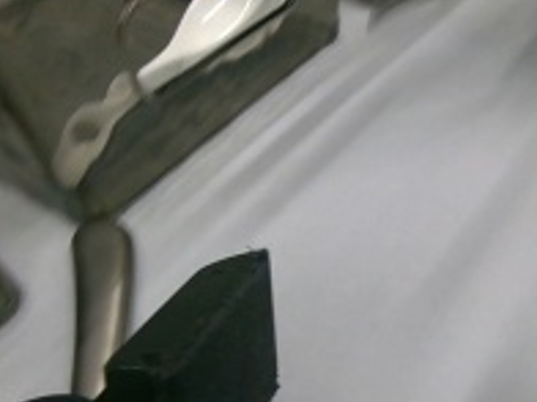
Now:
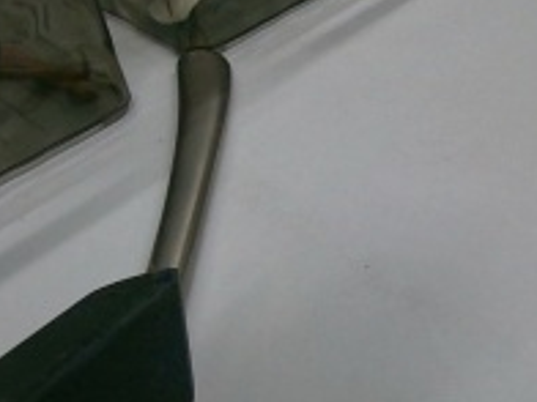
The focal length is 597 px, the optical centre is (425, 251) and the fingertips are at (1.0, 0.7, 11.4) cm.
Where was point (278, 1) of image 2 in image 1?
[179, 142]
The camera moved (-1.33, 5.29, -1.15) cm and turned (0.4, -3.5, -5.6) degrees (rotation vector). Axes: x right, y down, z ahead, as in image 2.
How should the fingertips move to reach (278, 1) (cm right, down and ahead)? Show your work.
In image 1: (179, 142)
Lens distortion: small
With the camera's turn undone = (179, 142) rotated by (-0.4, 3.5, 5.6) degrees = (232, 127)
Disparity in y = 127 - 1 = 126 px
Pixels from centre = 127 - 251 = -124 px
Depth = (focal length * move down - pixels from centre * move ahead) / disparity = (597 * 5.29 - (-124) * (-1.15)) / 126 = (3158.13 - 142.6) / 126 = 3015.53 / 126 = 23.9 cm
Right of the camera = (x - centre x) * depth / focal length = (278 - 425) * 23.9 / 597 = -5.9 cm
Down from the camera = (y - centre y) * depth / focal length = (1 - 251) * 23.9 / 597 = -10.0 cm
From the fingertips = (right, down, depth) - fingertips = (-5.9, -10.0, 23.9) - (1.0, 0.7, 11.4) = (-6.9, -10.7, 12.5) cm
Would closing now pinch that exact spot? no
